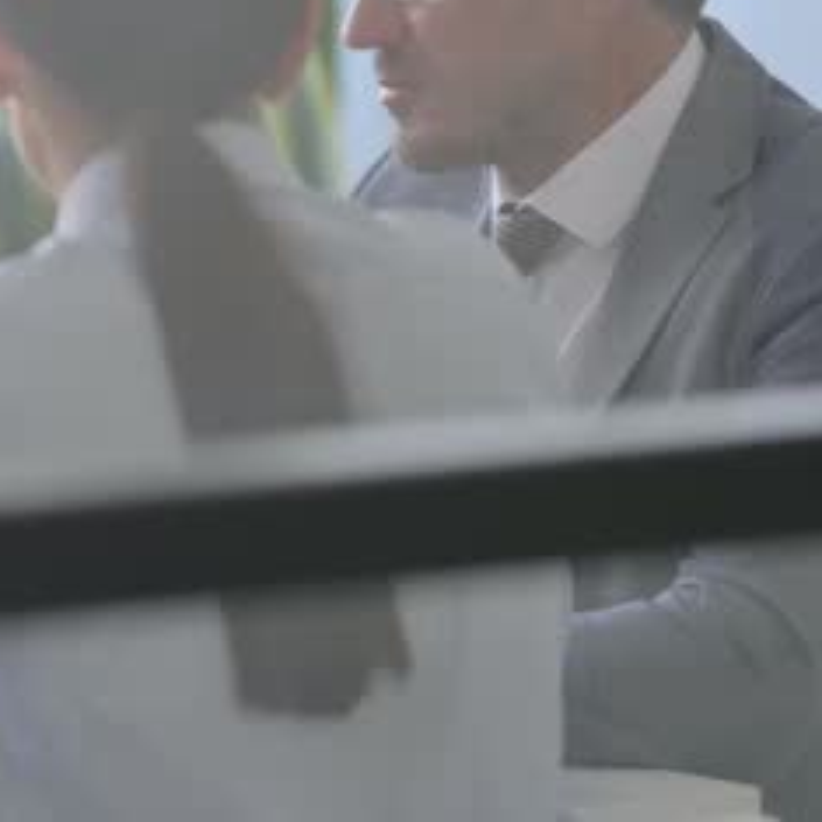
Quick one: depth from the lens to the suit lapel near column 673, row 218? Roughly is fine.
300 centimetres

